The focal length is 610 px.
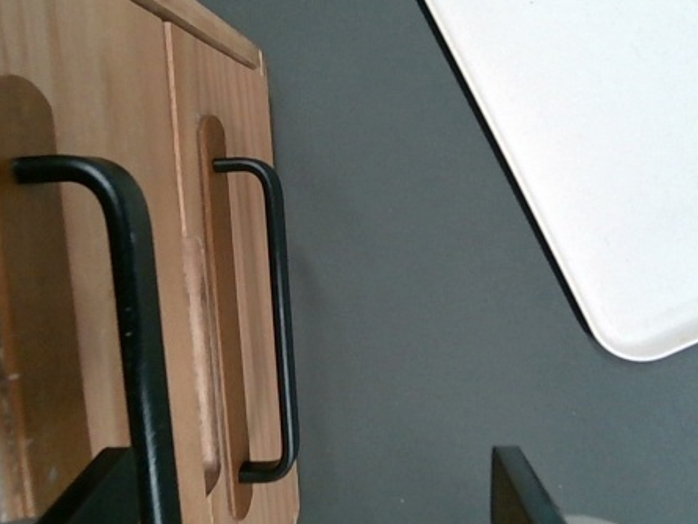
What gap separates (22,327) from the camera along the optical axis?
158mm

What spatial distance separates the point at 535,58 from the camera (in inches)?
15.45

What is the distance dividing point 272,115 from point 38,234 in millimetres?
278

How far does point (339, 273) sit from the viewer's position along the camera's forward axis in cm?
43.5

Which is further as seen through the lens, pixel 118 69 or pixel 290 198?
pixel 290 198

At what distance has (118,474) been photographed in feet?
0.438

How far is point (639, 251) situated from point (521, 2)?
18.2 cm

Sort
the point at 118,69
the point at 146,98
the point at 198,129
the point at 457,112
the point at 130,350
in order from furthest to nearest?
the point at 457,112 → the point at 198,129 → the point at 146,98 → the point at 118,69 → the point at 130,350

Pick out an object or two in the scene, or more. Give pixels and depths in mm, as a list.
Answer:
- thin black bar handle [137, 345]: 152 mm

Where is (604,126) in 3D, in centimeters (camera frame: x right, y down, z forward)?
(16.7, -8.9, 39.3)

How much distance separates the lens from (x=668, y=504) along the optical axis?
427 mm

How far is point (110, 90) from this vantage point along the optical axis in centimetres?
21.3

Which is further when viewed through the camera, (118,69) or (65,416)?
(118,69)

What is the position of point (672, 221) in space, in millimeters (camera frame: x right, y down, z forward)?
(213, -26, 397)

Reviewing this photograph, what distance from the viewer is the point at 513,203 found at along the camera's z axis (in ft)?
1.346

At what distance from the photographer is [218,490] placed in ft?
0.981

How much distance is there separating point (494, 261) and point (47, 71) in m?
0.312

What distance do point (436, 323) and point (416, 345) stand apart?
2.2cm
